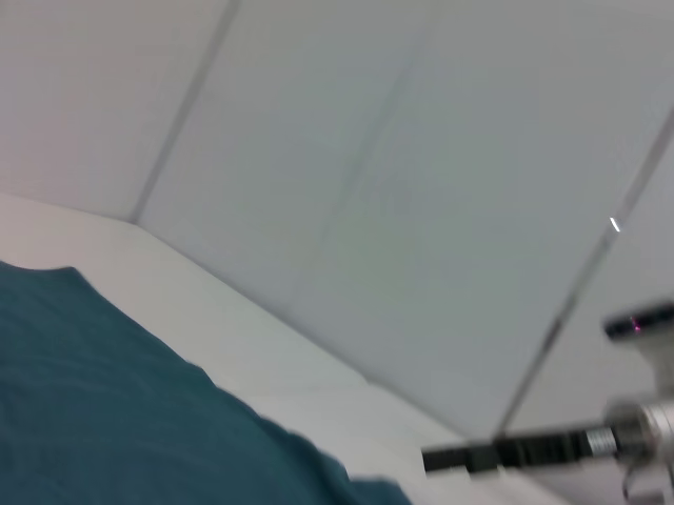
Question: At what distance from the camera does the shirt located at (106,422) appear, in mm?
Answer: Approximately 491 mm.

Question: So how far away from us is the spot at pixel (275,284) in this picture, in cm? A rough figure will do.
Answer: Approximately 108 cm.

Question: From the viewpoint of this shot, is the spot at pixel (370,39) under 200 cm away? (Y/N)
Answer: Y.

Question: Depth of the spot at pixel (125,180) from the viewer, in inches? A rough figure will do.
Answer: Approximately 47 in.

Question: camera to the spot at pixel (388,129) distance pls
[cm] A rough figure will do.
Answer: Approximately 102 cm.

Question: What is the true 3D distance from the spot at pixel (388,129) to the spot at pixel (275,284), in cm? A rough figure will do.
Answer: Approximately 32 cm.

